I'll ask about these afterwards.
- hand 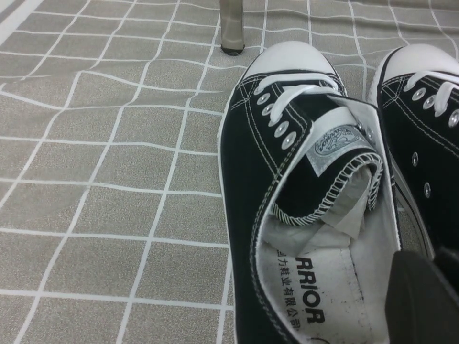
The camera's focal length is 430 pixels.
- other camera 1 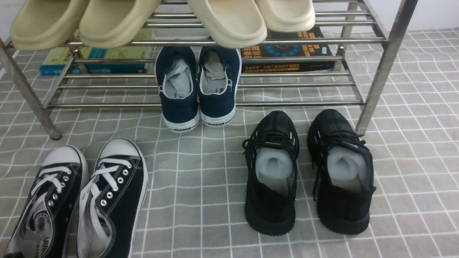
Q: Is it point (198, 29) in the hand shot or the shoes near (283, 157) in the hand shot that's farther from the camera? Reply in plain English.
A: Point (198, 29) in the hand shot, by depth.
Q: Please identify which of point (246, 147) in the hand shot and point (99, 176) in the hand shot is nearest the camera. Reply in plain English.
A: That's point (246, 147) in the hand shot.
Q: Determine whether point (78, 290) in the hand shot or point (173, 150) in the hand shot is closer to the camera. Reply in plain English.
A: The closer one is point (78, 290) in the hand shot.
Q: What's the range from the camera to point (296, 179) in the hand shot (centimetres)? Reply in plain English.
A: Depth: 20.1 cm.
